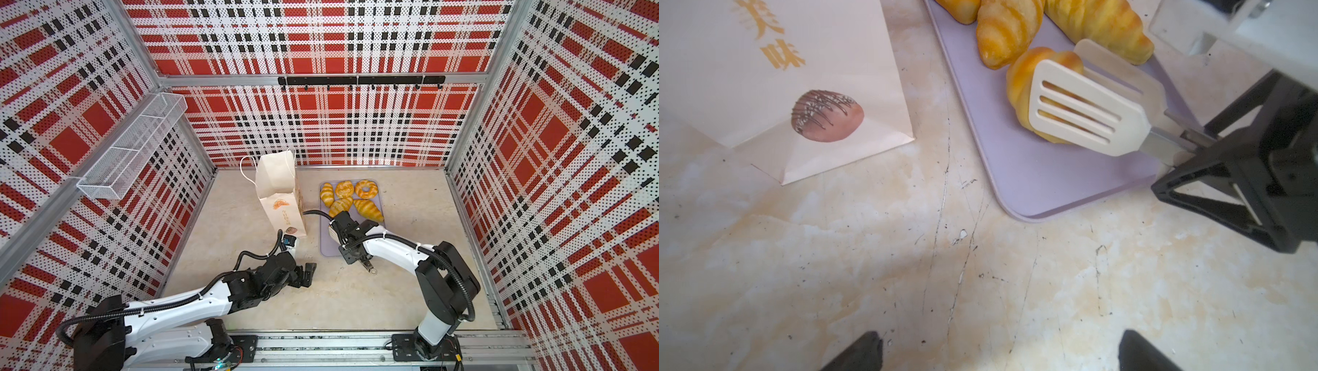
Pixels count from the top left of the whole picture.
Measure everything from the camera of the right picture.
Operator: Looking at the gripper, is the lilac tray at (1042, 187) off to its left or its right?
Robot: The answer is right.
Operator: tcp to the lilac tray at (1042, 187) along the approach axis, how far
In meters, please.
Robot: About 0.154 meters, forward only.
